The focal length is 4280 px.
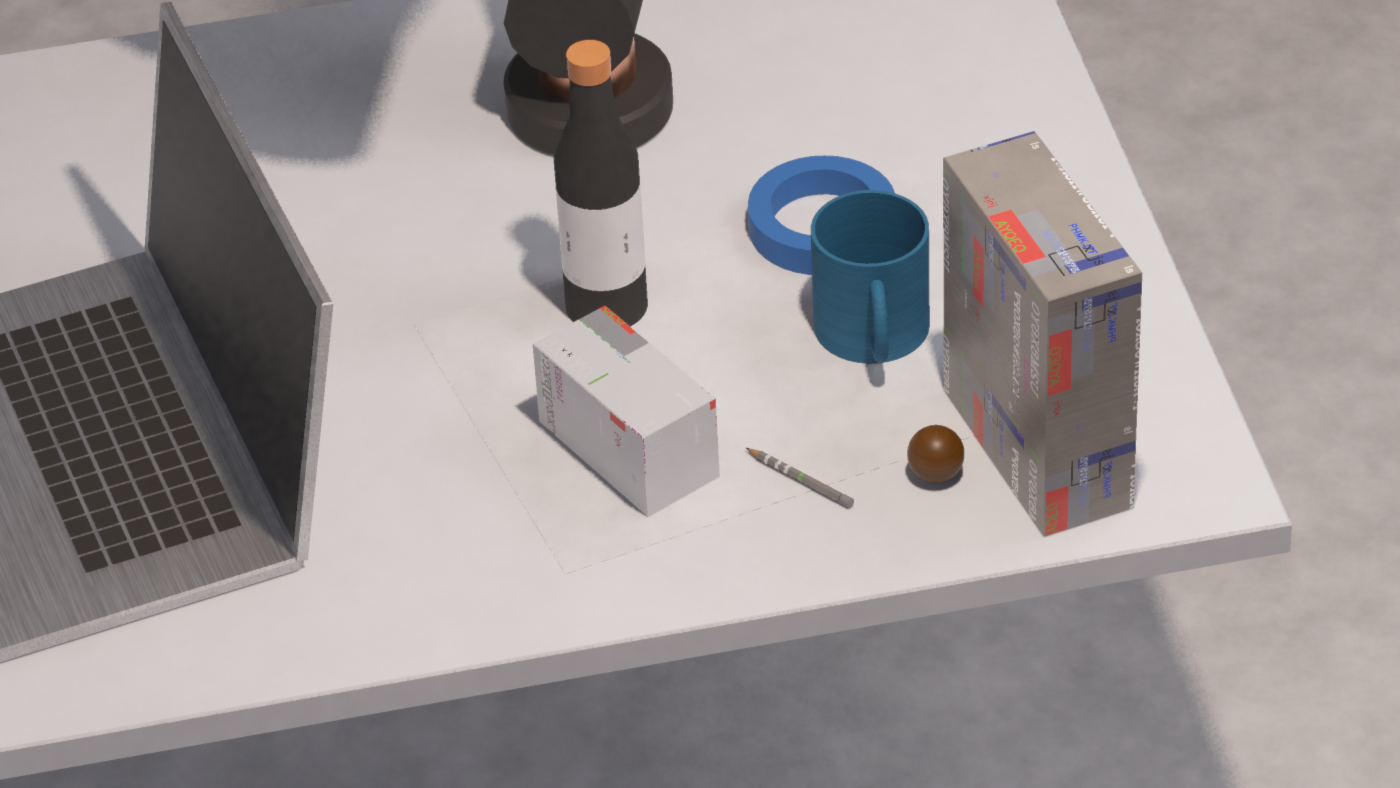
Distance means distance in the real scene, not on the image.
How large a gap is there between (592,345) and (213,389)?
28.3 cm

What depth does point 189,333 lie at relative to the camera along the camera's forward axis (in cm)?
307.6

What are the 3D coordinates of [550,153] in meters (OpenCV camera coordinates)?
(-0.113, -0.182, 3.233)

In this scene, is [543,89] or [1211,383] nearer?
[1211,383]

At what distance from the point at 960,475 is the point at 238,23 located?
2.525ft

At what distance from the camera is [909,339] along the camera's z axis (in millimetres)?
3045

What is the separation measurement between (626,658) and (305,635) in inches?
8.51

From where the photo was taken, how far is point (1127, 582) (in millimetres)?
3777

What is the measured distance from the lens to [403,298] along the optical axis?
3123 millimetres

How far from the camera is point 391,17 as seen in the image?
3.375 metres

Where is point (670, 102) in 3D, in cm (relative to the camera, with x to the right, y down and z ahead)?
(-2.2, -22.2, 325.6)

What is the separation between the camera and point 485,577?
2.905 meters

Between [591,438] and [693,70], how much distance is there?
455 millimetres

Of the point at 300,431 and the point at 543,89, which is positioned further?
the point at 543,89

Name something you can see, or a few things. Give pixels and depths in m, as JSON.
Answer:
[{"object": "mug", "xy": [870, 276], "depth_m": 2.993}, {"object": "box", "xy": [1041, 331], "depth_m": 2.796}]

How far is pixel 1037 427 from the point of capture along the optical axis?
2858 millimetres

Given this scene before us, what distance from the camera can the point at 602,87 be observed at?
2.958 m
